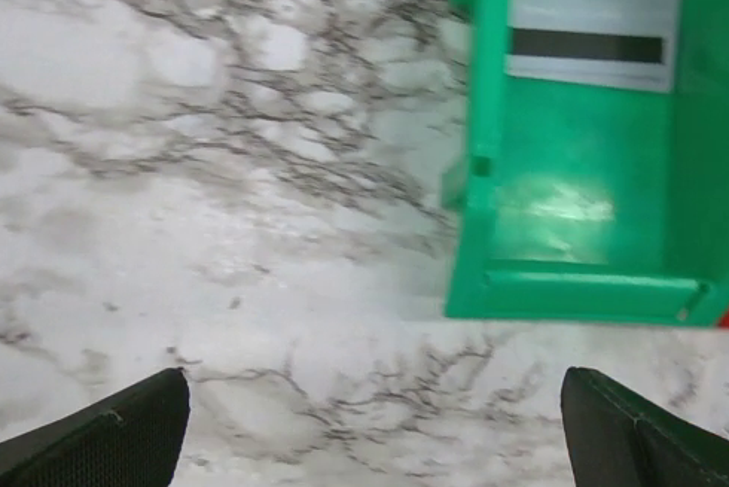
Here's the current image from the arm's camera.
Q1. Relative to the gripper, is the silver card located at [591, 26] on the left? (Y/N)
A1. N

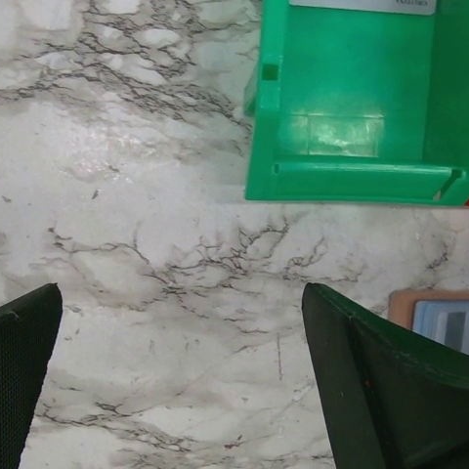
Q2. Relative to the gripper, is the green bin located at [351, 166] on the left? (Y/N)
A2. N

